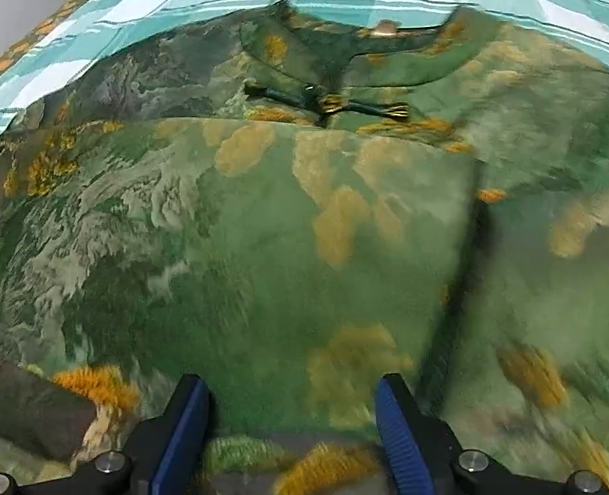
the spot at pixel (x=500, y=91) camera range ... 176mm
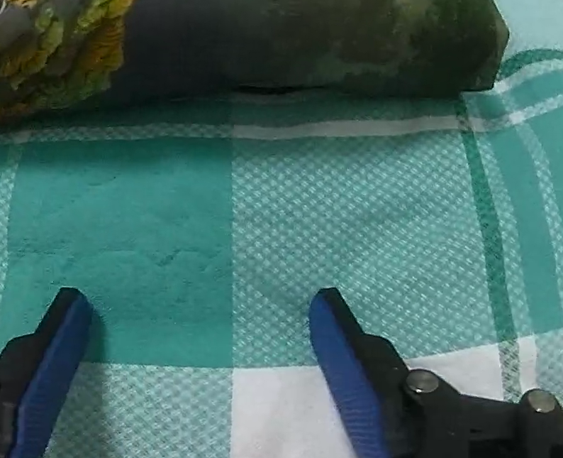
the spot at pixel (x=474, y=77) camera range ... 128mm
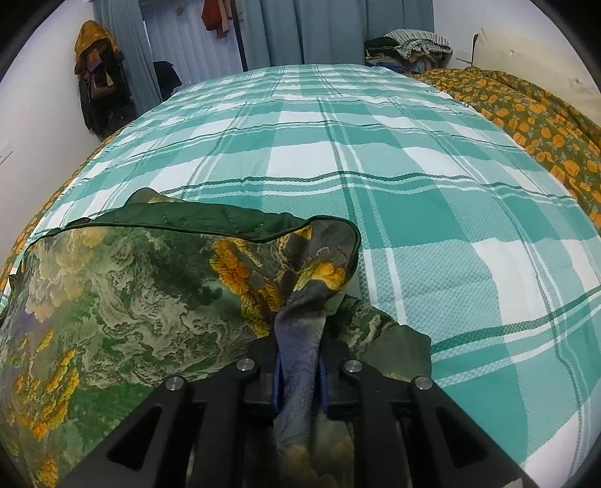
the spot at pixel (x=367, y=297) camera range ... 136mm
